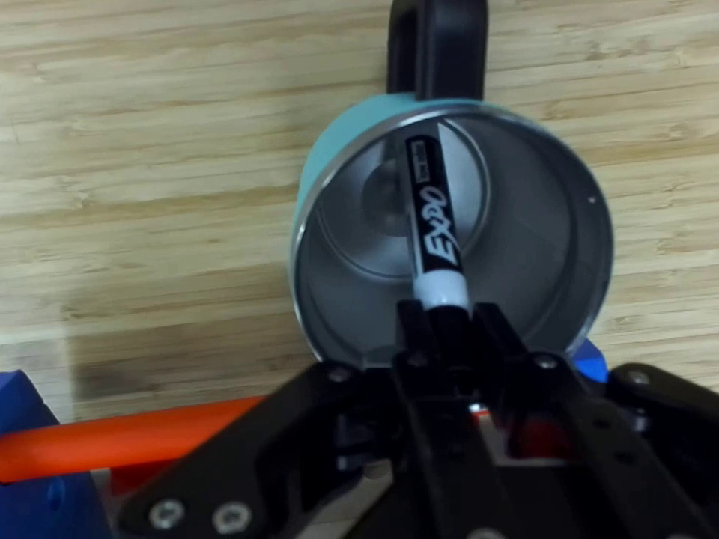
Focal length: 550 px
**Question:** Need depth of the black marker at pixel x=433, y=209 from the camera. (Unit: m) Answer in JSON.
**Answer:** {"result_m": 0.181}

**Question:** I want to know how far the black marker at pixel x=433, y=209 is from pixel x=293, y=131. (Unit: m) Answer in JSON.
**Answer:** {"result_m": 0.092}

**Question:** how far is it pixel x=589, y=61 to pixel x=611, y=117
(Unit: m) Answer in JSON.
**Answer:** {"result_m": 0.027}

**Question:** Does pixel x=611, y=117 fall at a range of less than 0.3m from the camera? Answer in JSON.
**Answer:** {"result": true}

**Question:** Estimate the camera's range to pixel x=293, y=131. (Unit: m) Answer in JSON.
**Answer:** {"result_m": 0.243}

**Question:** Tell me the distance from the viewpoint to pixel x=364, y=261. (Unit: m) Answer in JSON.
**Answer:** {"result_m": 0.228}

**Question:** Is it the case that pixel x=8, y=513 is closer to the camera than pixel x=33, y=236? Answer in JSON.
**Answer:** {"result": true}

